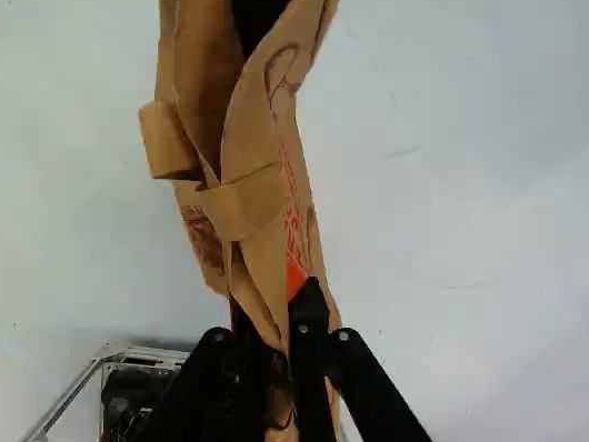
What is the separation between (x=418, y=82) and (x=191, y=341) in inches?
33.86

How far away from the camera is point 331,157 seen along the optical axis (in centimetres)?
64.9

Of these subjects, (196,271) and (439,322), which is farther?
(439,322)

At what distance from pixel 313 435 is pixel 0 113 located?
0.843 metres

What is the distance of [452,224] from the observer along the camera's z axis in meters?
0.719

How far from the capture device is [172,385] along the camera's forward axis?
0.099 m

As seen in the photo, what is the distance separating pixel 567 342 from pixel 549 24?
2.968 ft

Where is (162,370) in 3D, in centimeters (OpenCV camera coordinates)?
(-30.9, 35.2, 59.5)

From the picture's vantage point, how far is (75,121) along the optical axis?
21.79 inches

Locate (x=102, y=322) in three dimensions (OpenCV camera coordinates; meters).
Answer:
(-0.491, 0.261, 0.641)

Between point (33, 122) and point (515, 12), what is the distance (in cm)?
113.1

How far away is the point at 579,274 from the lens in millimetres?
792

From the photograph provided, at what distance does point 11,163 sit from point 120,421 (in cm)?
62.3

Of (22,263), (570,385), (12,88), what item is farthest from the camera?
(570,385)

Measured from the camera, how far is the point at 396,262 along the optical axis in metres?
0.720

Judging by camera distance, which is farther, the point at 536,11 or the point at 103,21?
the point at 536,11

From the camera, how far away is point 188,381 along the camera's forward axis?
100mm

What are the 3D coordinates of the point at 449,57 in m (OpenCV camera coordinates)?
(0.362, -0.383, 0.637)

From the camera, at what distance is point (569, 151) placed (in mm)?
718

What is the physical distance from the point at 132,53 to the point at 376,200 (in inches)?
25.40

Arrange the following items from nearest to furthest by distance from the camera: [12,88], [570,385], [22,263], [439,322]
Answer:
[12,88] < [22,263] < [439,322] < [570,385]

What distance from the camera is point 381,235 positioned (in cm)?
70.2
